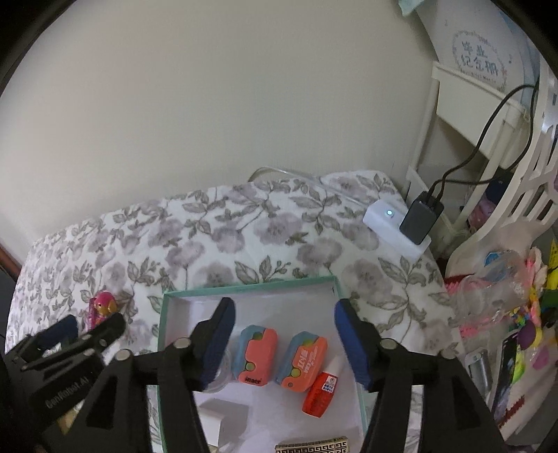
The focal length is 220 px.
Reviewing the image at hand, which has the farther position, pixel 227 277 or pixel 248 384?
pixel 227 277

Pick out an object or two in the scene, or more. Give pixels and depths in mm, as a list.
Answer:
- white power strip (396,232): 295 mm
- black plug (420,218): 247 mm
- red-capped bottle (319,392): 186 mm
- teal-rimmed white box (244,290): 265 mm

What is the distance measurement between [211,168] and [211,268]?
9.02 inches

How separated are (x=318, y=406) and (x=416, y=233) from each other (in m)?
0.258

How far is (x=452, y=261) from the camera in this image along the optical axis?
0.269 m

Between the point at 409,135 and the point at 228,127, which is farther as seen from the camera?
the point at 409,135

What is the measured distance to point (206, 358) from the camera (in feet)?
0.232

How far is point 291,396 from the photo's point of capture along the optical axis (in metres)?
0.201

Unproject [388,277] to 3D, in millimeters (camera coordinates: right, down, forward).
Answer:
(153, 46, 283)

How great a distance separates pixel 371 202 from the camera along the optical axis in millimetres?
371

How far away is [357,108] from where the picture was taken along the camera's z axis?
13.31 inches

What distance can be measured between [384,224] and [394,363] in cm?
28.3

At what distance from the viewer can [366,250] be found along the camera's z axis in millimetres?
312

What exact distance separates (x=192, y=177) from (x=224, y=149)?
0.322ft

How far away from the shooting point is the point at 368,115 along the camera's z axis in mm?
347

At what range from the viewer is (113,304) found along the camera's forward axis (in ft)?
0.839

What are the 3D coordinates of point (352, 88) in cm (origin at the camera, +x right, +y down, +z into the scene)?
(12.8, -29.1, 30.4)

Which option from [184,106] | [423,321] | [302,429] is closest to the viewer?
[302,429]
